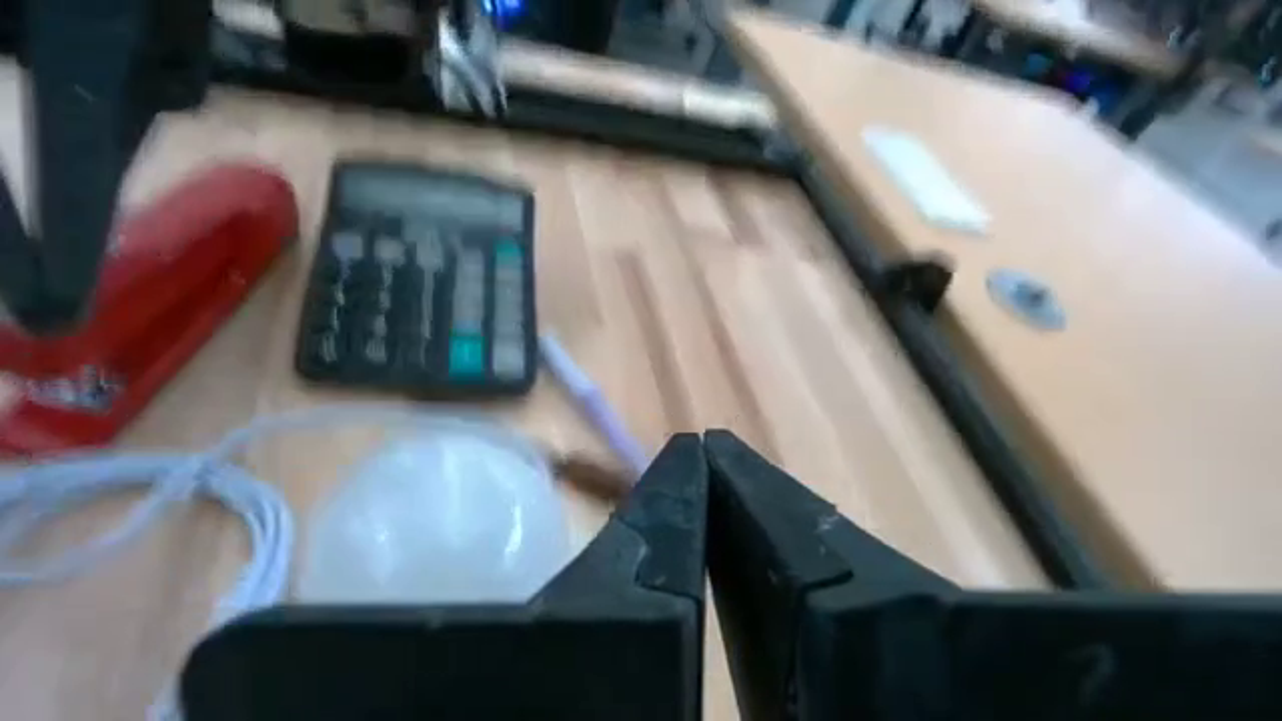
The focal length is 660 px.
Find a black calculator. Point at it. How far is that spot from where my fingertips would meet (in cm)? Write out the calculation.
Where the fingertips would meet: at (704, 472), depth ≈ 10.9 cm
Black calculator: at (415, 327), depth ≈ 33.9 cm
Forward = object depth − fingertip depth = 33.9 − 10.9 = 23.0 cm
Right of the fingertips ≈ -12.7 cm
Down from the fingertips ≈ -3.6 cm
Total distance = √(forward² + right² + down²) = √(23.0² + (-12.7)² + (-3.6)²) = 26.5 cm
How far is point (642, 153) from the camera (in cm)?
58.9
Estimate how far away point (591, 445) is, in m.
0.340
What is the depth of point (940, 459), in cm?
41.6
